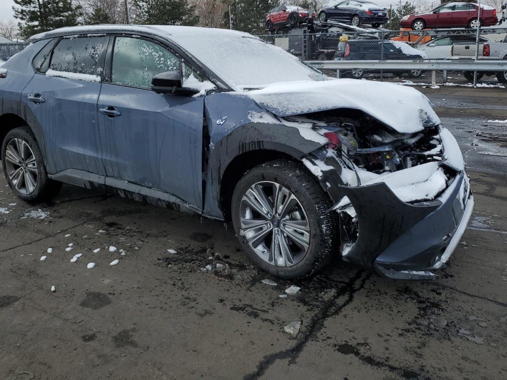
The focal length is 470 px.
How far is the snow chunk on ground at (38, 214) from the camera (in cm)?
457.4
